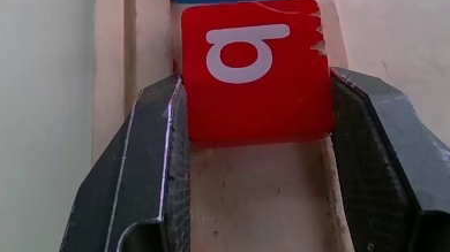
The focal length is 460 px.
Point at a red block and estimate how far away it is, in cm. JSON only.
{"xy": [256, 68], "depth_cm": 9.7}
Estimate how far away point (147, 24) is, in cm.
11.8
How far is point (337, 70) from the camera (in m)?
0.096
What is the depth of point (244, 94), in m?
0.094
